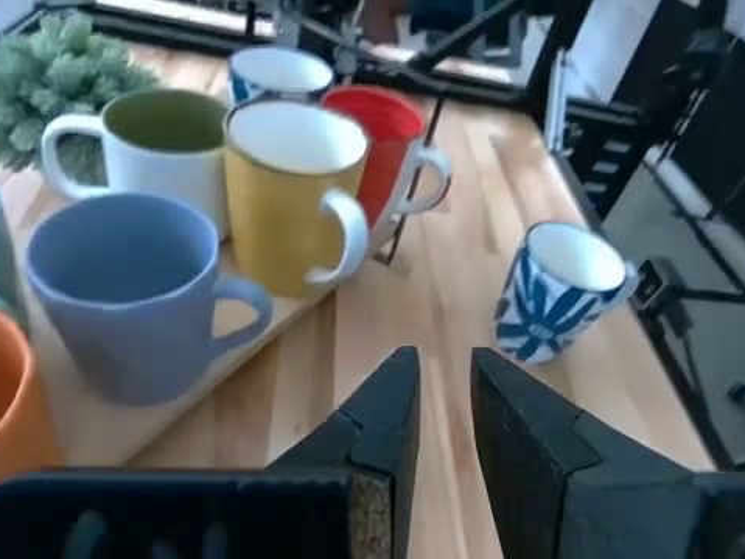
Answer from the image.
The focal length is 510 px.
Moving the yellow mug near <299, 145> horizontally to reach the blue-patterned white mug near <537, 318>: right or left?
Answer: right
Relative to where the blue-patterned white mug near <537, 318> is in the frame, is the yellow mug near <299, 145> up or down?
Answer: up
